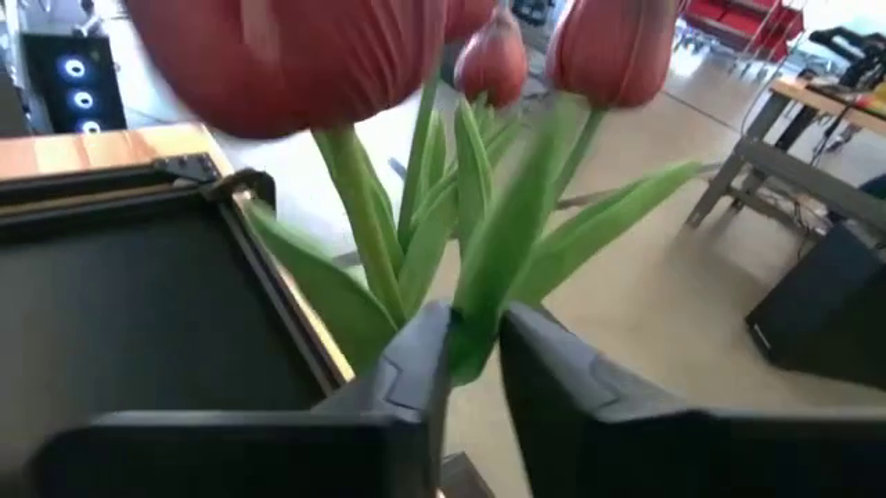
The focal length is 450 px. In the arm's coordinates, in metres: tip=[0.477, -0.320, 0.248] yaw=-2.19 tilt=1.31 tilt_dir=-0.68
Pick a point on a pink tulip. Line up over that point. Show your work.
Pink tulip: pixel (611, 43)
Spot straight below the gripper: (483, 320)
Offset right in the picture ≈ 0.023 m
Offset up in the picture ≈ 0.049 m
Picture right, in the arm's axes = (cos(yaw), sin(yaw)) = (cos(-2.19), sin(-2.19)) = (-0.580, -0.814)
Picture up, in the arm's axes = (-sin(yaw), cos(yaw)) = (0.814, -0.580)
Move = offset right · picture right + offset up · picture up = 0.023 · (-0.580, -0.814) + 0.049 · (0.814, -0.580) = (0.027, -0.047) m
Target = tip + move = (0.477, -0.320) + (0.027, -0.047) = (0.504, -0.367) m
Length of the move = √(0.027² + (-0.047)²) = 0.054 m
Lined up before the move (within 0.02 m)? 0.054 ≥ 0.02, so no
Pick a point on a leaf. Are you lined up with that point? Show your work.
Leaf: pixel (604, 220)
Spot straight below the gripper: (483, 320)
Offset right in the picture ≈ 0.034 m
Offset up in the picture ≈ 0.032 m
Picture right, in the arm's axes = (cos(yaw), sin(yaw)) = (cos(-2.19), sin(-2.19)) = (-0.580, -0.814)
Picture up, in the arm's axes = (-sin(yaw), cos(yaw)) = (0.814, -0.580)
Move = offset right · picture right + offset up · picture up = 0.034 · (-0.580, -0.814) + 0.032 · (0.814, -0.580) = (0.006, -0.046) m
Target = tip + move = (0.477, -0.320) + (0.006, -0.046) = (0.483, -0.366) m
Length of the move = √(0.006² + (-0.046)²) = 0.046 m
Lined up (within 0.02 m)? 0.046 ≥ 0.02, so no
